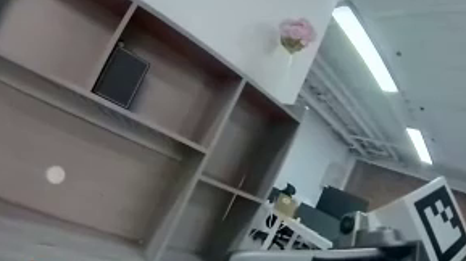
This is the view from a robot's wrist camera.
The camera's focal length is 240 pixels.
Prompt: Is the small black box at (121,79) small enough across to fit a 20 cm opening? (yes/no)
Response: yes

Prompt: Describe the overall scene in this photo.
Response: The view is tilted and shows an indoor room with a mostly empty shelving unit holding a dark rectangular object. A pink flower stands out near the top, and lit strip lights run along the ceiling. At the lower right there is a cluttered area with various items and a white object bearing a black-and-white square marker.

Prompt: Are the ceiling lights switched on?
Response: Yes, they are lit.

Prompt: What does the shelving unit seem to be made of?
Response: It seems to be made of wood or a wood-like board.

